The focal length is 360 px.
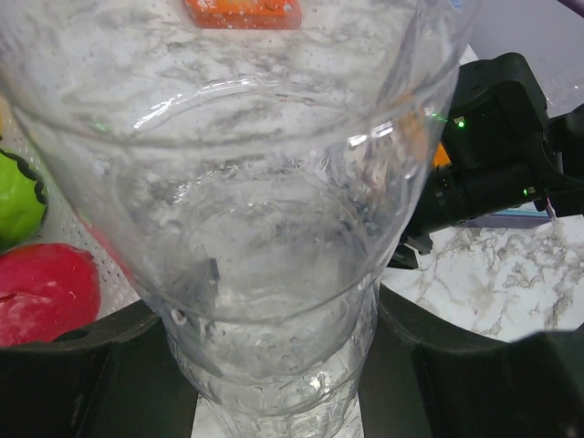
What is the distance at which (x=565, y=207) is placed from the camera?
0.265 meters

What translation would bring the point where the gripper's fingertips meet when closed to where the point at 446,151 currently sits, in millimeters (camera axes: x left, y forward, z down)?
(-130, 140, -77)

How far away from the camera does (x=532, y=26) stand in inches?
28.75

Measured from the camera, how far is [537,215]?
570 mm

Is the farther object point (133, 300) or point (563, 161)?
point (133, 300)

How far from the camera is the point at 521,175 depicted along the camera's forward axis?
0.897 feet

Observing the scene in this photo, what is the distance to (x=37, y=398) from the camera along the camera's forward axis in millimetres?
51

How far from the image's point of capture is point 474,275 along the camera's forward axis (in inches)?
20.23

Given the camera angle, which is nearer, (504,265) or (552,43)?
(504,265)

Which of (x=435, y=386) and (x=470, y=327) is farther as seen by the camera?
(x=470, y=327)

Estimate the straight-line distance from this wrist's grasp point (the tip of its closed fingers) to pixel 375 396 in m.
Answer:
0.067

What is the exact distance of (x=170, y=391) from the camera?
9.6 centimetres

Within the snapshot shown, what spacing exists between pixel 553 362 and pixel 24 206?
31.3cm

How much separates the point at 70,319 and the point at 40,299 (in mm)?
22

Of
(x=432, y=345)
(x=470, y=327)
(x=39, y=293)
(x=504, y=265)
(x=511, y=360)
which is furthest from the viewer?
(x=504, y=265)

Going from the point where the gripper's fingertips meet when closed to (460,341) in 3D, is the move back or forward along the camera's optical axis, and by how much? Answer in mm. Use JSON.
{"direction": "back", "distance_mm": 82}

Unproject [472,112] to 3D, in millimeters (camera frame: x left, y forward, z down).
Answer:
(-127, 253, -79)

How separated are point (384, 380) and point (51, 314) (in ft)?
0.720

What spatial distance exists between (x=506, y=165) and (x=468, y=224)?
0.943 feet

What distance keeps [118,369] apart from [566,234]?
2.589 feet

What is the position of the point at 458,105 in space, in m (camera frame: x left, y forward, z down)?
(-0.116, 0.250, -0.083)

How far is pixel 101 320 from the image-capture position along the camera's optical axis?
0.281 feet

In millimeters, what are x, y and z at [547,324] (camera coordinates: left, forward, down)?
(-384, 534, 153)

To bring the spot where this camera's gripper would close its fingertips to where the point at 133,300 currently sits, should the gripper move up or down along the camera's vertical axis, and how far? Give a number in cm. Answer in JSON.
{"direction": "down", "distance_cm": 5.1}

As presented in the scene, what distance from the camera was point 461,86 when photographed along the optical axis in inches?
10.23

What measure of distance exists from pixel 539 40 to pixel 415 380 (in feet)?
3.004

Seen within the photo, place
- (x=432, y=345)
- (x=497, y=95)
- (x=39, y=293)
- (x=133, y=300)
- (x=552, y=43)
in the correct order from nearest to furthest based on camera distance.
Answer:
(x=432, y=345), (x=39, y=293), (x=497, y=95), (x=133, y=300), (x=552, y=43)
